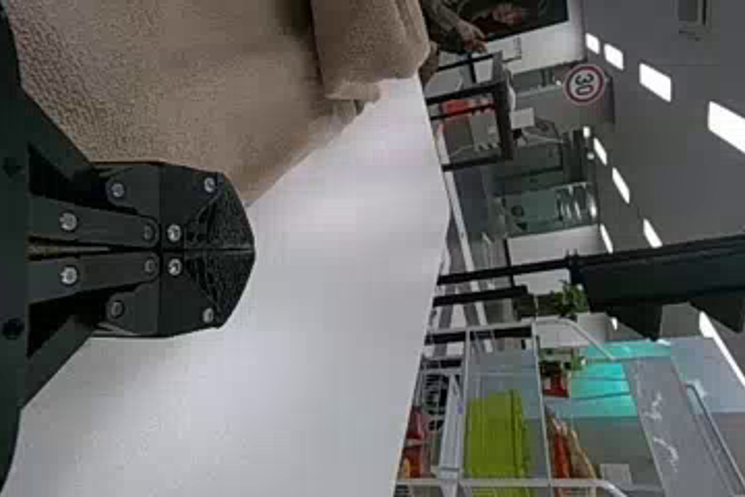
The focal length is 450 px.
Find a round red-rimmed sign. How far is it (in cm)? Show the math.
Location: (584, 85)
Endpoints: (565, 84), (605, 84)
Apparent span = 605 − 565 = 40 px
Real span ≈ 45.4 cm
Depth = focal length × real span ÷ apparent span = 450 × 45.4 ÷ 40 = 510.8 cm
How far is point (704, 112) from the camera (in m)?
4.130
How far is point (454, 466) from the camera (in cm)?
191.5
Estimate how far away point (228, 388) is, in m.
0.258
